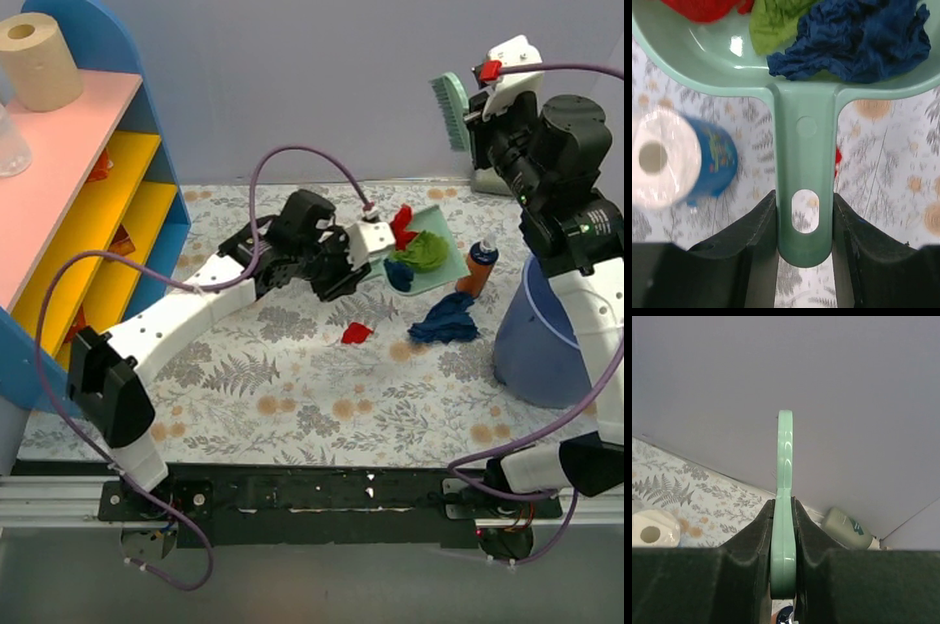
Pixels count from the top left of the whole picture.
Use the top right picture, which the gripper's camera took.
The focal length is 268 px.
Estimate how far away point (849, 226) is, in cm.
9.4
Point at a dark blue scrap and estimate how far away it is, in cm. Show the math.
Pixel: (861, 37)
Endpoints: (795, 41), (929, 41)
Size in the image = 929 − 795 = 134 px
Real size ≈ 5.6 cm
Distance from the camera = focal length × real size / size in the image = 268 × 5.6 / 134 = 11.2 cm
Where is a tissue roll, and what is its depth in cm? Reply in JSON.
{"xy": [657, 160], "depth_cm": 28.1}
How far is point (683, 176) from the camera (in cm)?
27.4
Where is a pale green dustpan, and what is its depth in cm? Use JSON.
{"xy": [726, 47], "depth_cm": 12.7}
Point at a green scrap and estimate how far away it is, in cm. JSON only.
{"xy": [776, 20], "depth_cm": 11.9}
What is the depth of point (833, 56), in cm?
11.2
